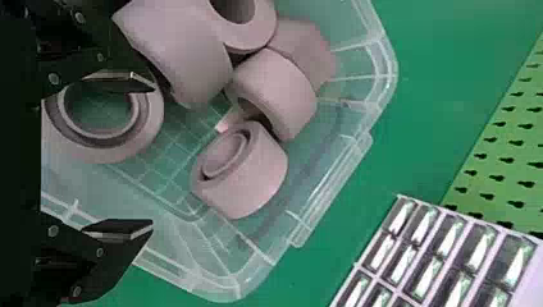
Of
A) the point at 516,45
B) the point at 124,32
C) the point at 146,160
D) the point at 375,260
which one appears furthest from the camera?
the point at 516,45

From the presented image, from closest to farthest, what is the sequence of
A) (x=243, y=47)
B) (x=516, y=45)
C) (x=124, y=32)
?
(x=124, y=32) < (x=243, y=47) < (x=516, y=45)

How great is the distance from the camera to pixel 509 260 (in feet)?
1.23

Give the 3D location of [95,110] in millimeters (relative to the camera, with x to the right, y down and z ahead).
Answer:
(-173, -45, 268)

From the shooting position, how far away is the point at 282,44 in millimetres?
273

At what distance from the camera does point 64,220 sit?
0.506 feet

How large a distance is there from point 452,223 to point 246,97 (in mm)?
404

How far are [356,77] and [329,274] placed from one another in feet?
1.15

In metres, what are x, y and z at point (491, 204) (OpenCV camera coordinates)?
(0.454, 0.100, 0.569)

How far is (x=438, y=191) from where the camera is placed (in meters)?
0.62

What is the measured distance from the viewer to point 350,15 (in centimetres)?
25.2

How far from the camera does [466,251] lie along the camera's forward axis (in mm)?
413

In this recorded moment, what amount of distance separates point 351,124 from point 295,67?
79 mm

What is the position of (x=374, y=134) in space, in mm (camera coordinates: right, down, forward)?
(180, -38, 488)

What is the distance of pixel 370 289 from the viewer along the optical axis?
1.526ft

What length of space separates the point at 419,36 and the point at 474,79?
0.743 feet

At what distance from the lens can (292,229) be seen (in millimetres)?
247

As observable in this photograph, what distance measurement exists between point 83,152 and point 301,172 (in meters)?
0.19

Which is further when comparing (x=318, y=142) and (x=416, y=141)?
(x=416, y=141)

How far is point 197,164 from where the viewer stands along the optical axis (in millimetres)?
306

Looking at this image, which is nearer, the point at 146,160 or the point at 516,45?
the point at 146,160

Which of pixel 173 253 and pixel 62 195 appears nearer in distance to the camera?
pixel 62 195

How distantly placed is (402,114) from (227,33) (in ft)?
1.29
